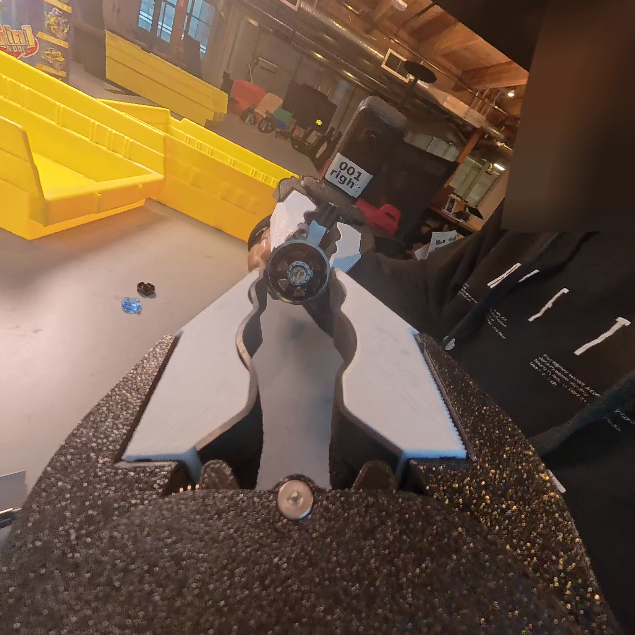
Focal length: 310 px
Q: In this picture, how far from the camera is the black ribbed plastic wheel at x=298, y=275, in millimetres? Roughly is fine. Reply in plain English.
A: Around 141 millimetres.
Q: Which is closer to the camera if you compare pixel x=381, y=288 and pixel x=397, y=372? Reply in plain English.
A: It looks like pixel x=397, y=372 is nearer.
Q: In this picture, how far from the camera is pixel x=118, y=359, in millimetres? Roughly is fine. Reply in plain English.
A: Its depth is about 221 millimetres.
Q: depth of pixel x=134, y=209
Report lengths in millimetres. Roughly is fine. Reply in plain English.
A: Somewhere near 409 millimetres.
